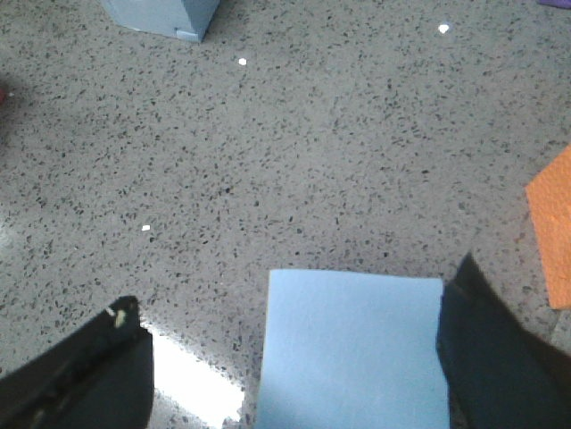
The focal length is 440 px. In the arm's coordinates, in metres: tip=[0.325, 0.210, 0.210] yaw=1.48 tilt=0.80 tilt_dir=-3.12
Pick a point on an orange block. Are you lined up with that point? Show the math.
Orange block: pixel (548, 191)
Going straight down, the gripper lands at: (304, 341)
Offset right in the image ≈ 0.106 m
Offset up in the image ≈ 0.067 m
Image right, in the arm's axes = (cos(yaw), sin(yaw)) = (cos(1.48), sin(1.48)) = (0.091, 0.996)
Image up, in the arm's axes = (-sin(yaw), cos(yaw)) = (-0.996, 0.091)
Move = offset right × image right + offset up × image up = 0.106 × (0.091, 0.996) + 0.067 × (-0.996, 0.091) = (-0.057, 0.112) m
Target = tip + move = (0.325, 0.210) + (-0.057, 0.112) = (0.268, 0.322) m
Distance to move = √((-0.057)² + 0.112²) = 0.126 m
Lined up (within 0.02 m)? 0.126 ≥ 0.02, so no
